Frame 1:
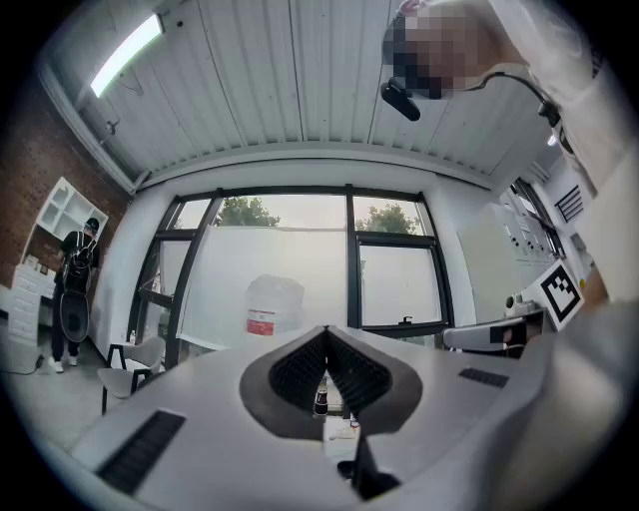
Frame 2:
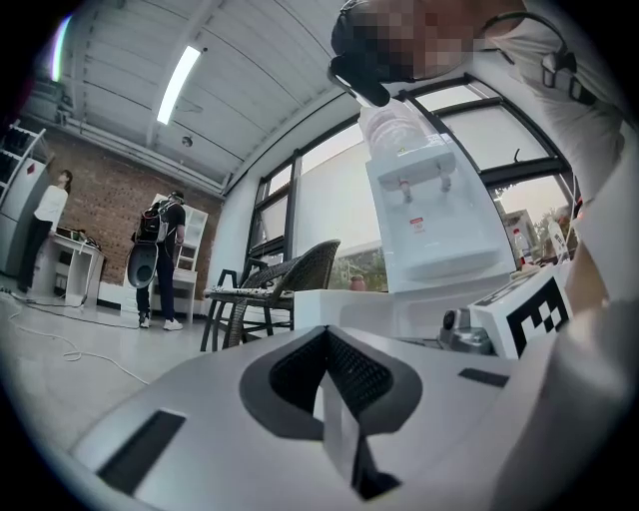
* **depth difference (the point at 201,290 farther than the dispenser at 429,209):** 1907 mm
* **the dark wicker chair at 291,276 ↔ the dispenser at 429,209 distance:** 409 mm
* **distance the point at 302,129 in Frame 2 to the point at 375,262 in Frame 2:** 2035 mm
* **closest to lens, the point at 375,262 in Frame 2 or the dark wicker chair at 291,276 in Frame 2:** The dark wicker chair at 291,276 in Frame 2
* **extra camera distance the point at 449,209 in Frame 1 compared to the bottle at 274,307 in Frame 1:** 581 mm
